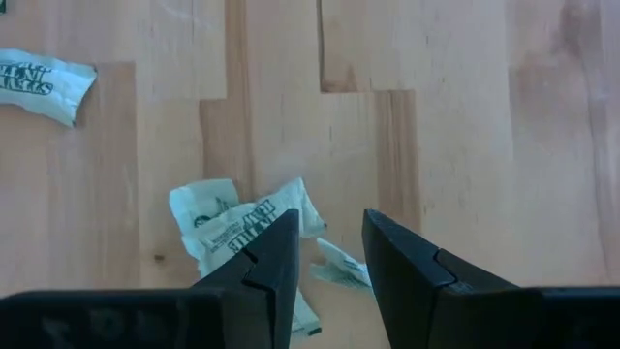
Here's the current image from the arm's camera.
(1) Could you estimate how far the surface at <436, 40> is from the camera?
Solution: 14.6 cm
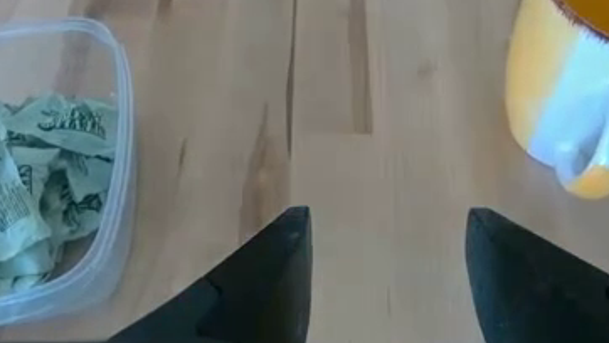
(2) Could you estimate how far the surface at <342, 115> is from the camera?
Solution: 29.6 cm
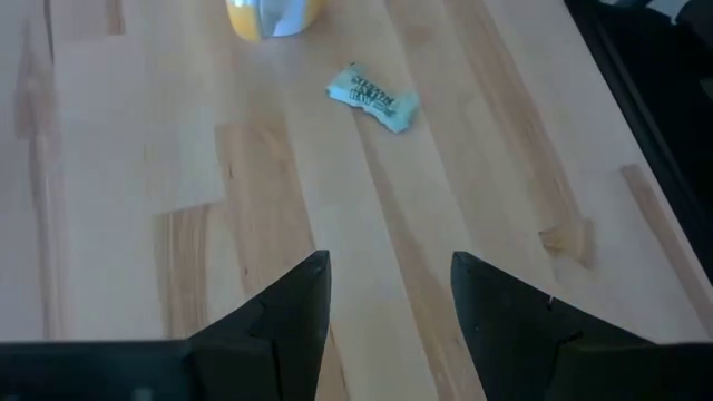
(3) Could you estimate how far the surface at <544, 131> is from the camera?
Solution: 24.3 cm
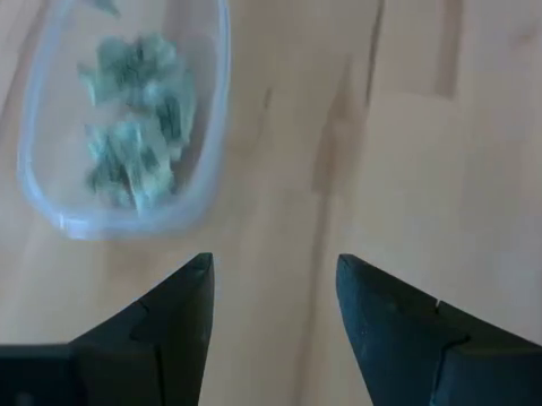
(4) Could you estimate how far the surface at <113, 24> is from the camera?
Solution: 23.6 cm
